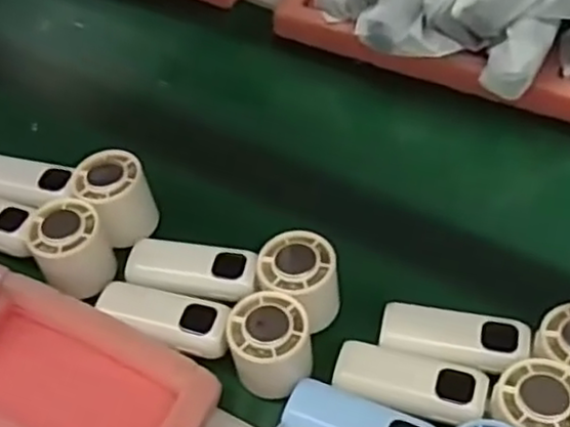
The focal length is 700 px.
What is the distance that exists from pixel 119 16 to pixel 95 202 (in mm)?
314

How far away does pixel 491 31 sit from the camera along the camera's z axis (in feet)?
2.111

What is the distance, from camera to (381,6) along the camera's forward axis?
0.650 metres

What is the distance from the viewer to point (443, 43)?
25.62 inches

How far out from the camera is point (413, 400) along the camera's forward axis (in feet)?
1.476

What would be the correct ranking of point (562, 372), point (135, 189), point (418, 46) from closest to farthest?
point (562, 372) < point (135, 189) < point (418, 46)

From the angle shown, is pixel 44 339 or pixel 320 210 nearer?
pixel 44 339

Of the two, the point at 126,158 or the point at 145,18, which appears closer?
the point at 126,158

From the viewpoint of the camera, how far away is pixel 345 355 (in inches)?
18.76

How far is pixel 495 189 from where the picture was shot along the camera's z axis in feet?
2.419

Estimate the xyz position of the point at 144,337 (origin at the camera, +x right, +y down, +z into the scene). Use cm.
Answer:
(-9.7, 8.5, 47.2)

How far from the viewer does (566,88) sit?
2.111 feet

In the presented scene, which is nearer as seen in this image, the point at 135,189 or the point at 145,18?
the point at 135,189

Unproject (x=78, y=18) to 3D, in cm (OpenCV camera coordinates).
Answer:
(-21.5, -20.0, 73.9)

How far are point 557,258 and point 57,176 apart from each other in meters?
0.482

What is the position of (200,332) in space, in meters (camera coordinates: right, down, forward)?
(-0.058, 0.081, 0.471)

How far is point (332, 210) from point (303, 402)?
30.8 cm

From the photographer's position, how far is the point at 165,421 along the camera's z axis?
42.7 centimetres

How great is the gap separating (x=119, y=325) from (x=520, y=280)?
1.305 ft

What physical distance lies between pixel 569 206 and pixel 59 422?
0.521m

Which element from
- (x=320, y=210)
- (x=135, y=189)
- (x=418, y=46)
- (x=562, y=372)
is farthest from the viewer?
(x=320, y=210)

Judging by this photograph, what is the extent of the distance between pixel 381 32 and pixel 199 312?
0.313m

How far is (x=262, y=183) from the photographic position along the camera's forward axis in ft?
2.399
